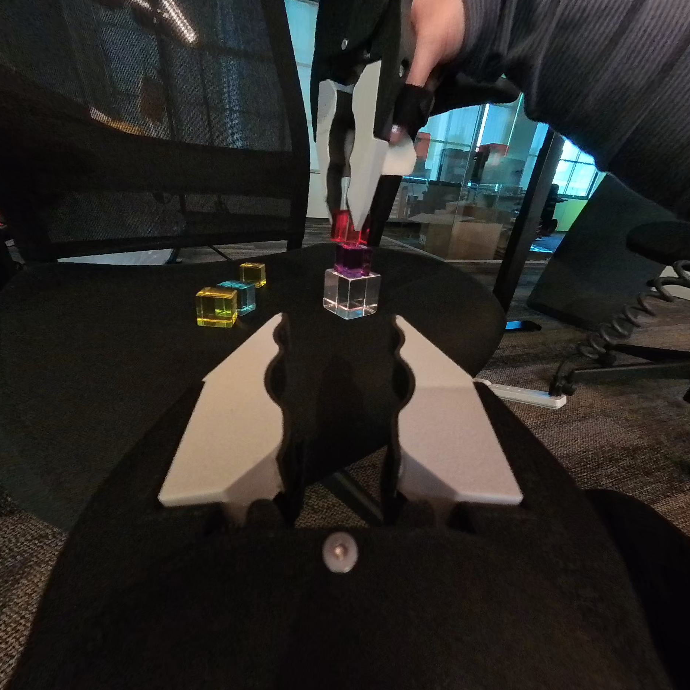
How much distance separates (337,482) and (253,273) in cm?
34.6

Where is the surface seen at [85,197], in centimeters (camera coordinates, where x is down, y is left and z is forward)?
(-20.4, 35.8, 41.6)

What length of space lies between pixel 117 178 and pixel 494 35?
48.0cm

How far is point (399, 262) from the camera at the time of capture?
480mm

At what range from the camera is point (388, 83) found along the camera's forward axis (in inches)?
7.34

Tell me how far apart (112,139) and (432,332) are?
494 millimetres

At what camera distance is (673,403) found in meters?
1.029

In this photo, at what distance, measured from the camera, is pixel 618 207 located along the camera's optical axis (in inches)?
56.78

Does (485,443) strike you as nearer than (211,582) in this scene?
No

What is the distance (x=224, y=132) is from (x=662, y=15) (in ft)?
1.727

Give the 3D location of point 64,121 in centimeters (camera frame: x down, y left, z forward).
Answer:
(-27.5, 34.4, 36.9)

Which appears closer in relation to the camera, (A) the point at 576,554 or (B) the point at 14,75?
(A) the point at 576,554

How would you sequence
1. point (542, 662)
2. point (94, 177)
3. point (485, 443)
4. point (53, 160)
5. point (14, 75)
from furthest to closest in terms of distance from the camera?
point (94, 177) > point (53, 160) > point (14, 75) > point (485, 443) > point (542, 662)

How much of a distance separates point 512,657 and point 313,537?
31mm

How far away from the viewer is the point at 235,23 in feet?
1.563

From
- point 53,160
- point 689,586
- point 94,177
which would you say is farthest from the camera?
point 94,177

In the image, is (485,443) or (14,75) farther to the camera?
(14,75)

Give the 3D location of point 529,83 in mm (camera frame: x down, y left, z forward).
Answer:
(-202, -142, 234)

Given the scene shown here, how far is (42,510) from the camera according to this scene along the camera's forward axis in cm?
12.6

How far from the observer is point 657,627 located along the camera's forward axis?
27.0cm

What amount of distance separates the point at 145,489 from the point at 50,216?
1.739 feet

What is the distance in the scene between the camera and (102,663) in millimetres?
39

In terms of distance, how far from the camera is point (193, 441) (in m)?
0.073
